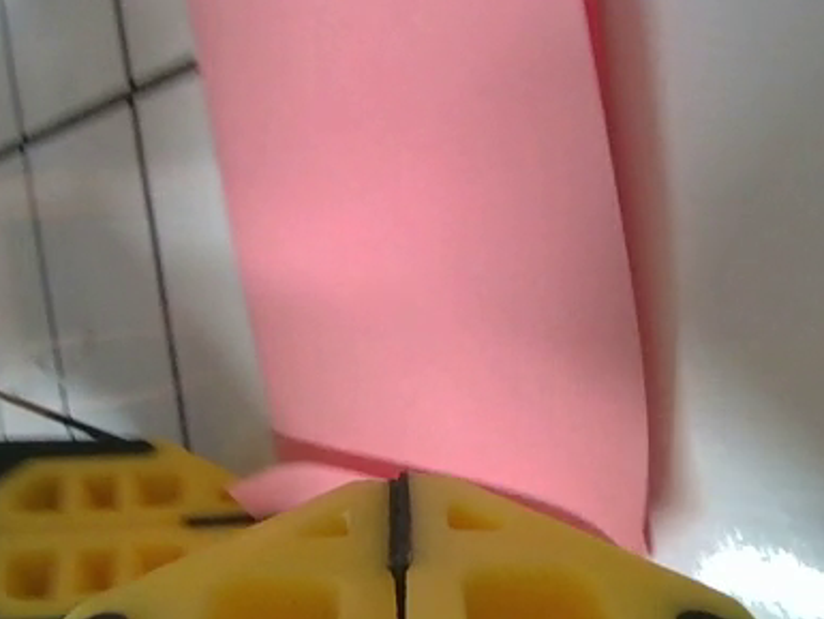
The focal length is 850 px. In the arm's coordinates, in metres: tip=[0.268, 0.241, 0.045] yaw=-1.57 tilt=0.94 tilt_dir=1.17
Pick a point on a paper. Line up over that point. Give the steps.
Paper: pixel (390, 26)
Where the gripper would land: (605, 437)
Error right in the picture ≈ -0.042 m
Error up in the picture ≈ 0.058 m
Picture right, in the arm's axes = (cos(yaw), sin(yaw)) = (cos(-1.57), sin(-1.57)) = (0.001, -1.000)
Picture up, in the arm's axes = (-sin(yaw), cos(yaw)) = (1.000, 0.001)
Move = error right × picture right + error up × picture up = -0.042 × (0.001, -1.000) + 0.058 × (1.000, 0.001) = (0.058, 0.042) m
Goal = tip + move = (0.268, 0.241) + (0.058, 0.042) = (0.326, 0.283) m
Distance to move = √(0.058² + 0.042²) = 0.072 m
Lined up already (within 0.02 m)? 0.072 ≥ 0.02, so no
